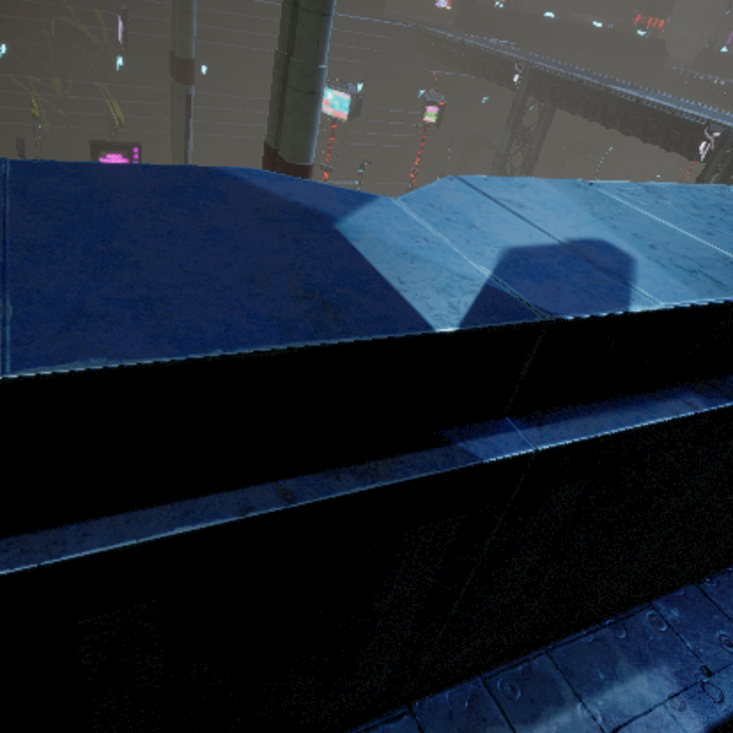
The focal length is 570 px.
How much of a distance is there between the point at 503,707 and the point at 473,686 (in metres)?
0.16

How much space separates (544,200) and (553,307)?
1090 mm

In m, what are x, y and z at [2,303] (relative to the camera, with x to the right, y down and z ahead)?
(-0.77, -0.14, 1.15)

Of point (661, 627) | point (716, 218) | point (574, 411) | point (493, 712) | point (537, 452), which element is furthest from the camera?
point (661, 627)

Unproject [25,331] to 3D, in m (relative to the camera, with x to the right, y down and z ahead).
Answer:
(-0.69, -0.07, 1.09)

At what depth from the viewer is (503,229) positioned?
2.17m

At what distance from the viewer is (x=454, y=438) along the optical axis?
1.68m

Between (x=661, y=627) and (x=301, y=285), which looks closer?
(x=301, y=285)

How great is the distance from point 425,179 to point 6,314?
5388 cm

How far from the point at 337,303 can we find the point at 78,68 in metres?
42.2

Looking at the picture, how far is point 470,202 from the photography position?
236cm

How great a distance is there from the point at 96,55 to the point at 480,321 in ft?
139

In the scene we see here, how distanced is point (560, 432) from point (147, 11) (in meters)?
42.1

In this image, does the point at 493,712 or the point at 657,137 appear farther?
the point at 657,137

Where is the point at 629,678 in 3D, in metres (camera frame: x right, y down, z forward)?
(1.34, 1.60, 3.03)

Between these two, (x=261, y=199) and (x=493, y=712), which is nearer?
(x=261, y=199)

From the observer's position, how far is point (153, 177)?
189cm

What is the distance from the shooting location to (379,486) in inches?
57.5

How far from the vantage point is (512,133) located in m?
36.7

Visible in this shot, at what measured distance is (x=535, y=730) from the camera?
2.70 meters

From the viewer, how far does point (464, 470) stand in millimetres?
1597

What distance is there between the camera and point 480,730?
2.64 meters

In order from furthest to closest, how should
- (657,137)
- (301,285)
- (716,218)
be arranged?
(657,137)
(716,218)
(301,285)
